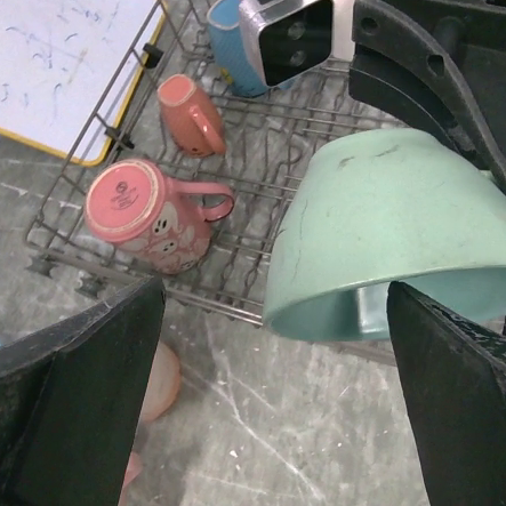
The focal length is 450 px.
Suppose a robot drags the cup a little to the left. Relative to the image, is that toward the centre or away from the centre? toward the centre
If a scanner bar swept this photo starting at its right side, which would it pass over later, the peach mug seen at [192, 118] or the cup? the peach mug
